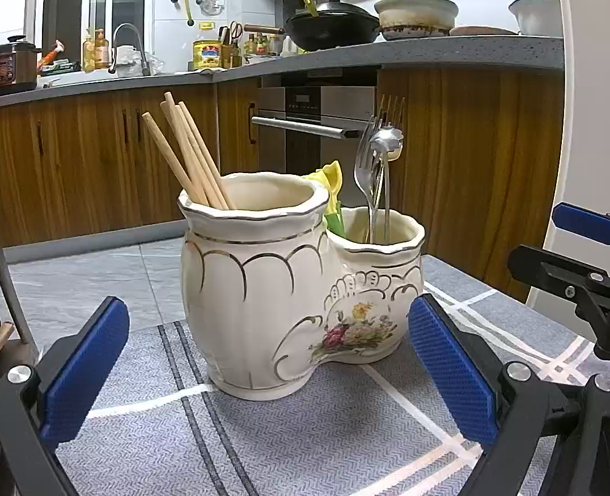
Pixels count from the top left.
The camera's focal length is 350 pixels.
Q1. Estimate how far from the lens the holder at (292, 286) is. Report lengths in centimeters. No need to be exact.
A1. Roughly 18 cm.

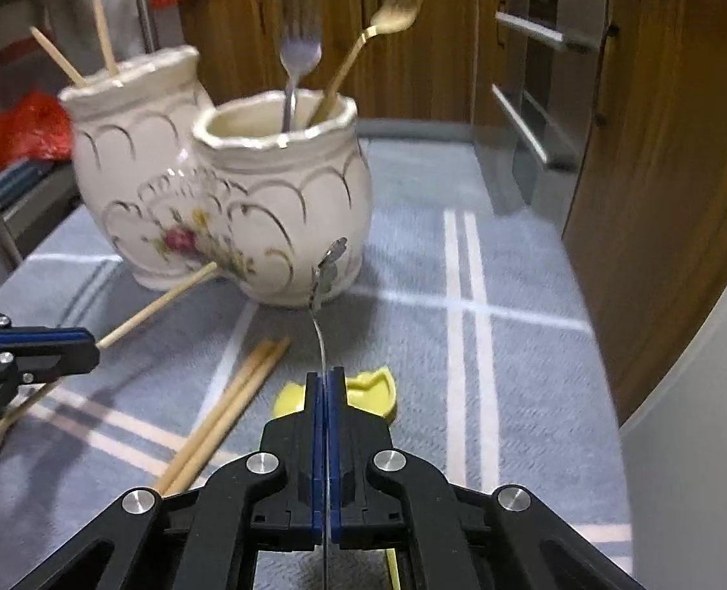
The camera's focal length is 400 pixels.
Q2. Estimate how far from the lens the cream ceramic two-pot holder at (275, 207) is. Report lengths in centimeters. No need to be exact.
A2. Roughly 17 cm.

